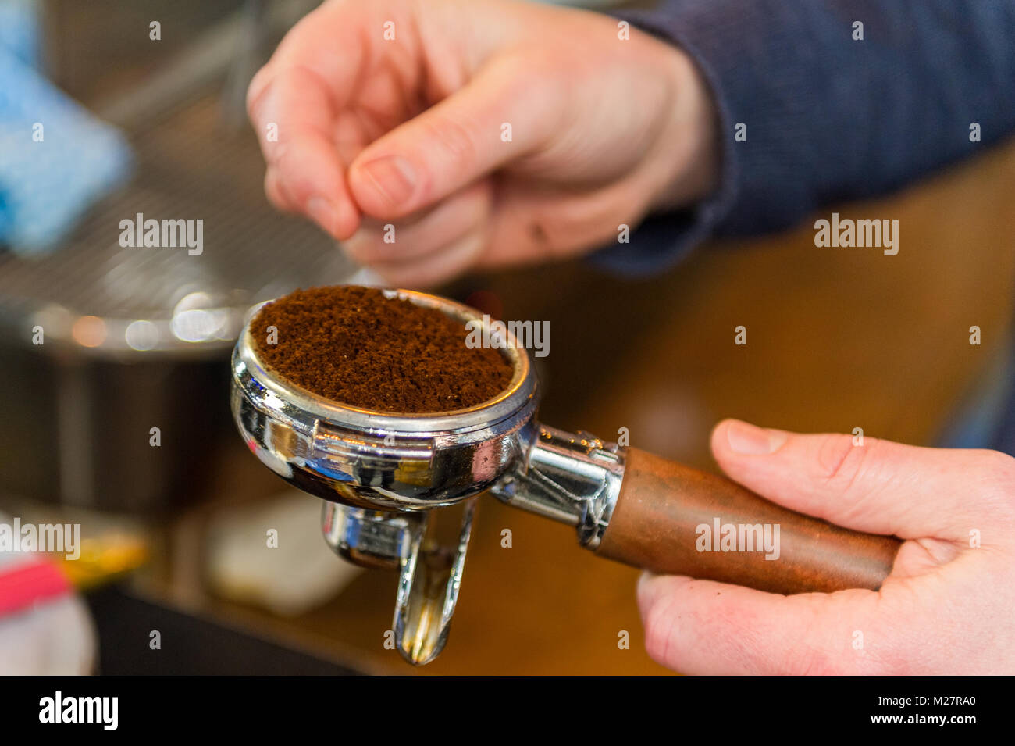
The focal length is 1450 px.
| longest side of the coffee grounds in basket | 58 millimeters |
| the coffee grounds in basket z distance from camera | 317 millimeters |
